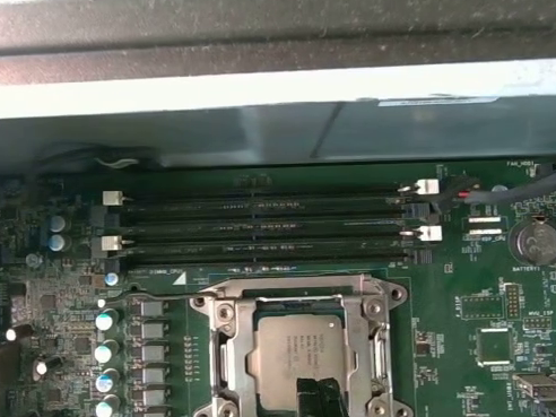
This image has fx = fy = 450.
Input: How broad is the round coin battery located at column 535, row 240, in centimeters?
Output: 2.2 centimeters
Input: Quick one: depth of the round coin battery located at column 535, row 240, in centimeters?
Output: 20.7 centimeters
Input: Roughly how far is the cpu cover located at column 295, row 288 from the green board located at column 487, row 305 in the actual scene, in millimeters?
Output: 92 millimeters
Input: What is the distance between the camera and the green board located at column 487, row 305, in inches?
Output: 8.4 inches
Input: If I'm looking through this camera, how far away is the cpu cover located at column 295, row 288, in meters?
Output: 0.214 meters
